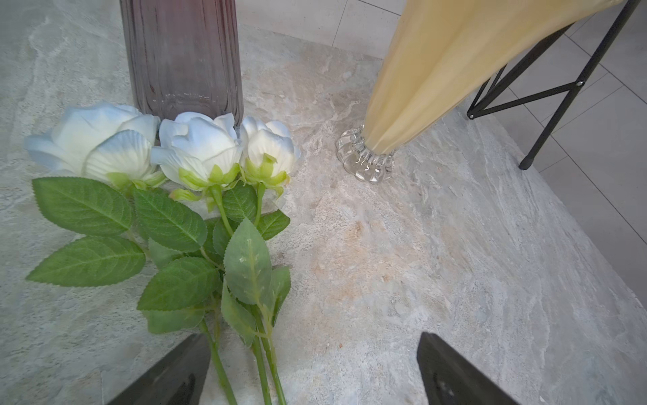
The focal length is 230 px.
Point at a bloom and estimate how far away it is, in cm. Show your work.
Location: (99, 142)
Edges: (92, 177), (103, 102)
Apparent span = √((103 − 92)² + (177 − 102)²) = 76 px
Actual span ≈ 5.1 cm
Depth = focal length × actual span / apparent span = 230 × 5.1 / 76 = 15.4 cm
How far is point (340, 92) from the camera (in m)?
0.382
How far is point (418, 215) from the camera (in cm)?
30.6
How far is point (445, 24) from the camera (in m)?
0.164
